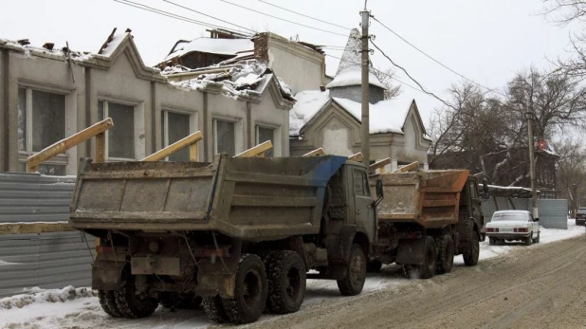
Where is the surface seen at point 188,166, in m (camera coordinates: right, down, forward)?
(-1.49, 0.03, 9.09)

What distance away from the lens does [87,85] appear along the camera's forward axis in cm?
1556

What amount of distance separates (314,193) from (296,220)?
71 centimetres

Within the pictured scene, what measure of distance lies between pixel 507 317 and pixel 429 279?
534cm

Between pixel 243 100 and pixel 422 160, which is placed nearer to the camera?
pixel 243 100

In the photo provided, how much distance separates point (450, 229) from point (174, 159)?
8085 mm

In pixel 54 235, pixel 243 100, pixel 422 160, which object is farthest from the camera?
pixel 422 160

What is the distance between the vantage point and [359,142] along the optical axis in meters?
27.0

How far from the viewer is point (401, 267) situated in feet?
58.2

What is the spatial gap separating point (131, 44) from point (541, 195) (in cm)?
5536

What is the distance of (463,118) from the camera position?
172 feet

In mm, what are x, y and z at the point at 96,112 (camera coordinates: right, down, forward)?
(-4824, -1279, 15711)

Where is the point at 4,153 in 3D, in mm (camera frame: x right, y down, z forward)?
(-6065, -239, 13461)

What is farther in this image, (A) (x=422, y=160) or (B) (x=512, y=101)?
(B) (x=512, y=101)

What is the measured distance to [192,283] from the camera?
29.8ft

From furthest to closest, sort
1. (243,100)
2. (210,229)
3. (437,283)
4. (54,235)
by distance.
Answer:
(243,100) > (437,283) > (54,235) > (210,229)

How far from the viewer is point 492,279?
14750 millimetres

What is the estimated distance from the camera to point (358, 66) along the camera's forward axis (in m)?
30.6

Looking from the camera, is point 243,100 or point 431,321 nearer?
point 431,321

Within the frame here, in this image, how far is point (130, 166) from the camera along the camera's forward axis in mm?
9297

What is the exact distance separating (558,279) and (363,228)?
5216 mm

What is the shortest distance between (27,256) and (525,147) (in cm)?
4851

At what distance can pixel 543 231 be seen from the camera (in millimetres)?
40750
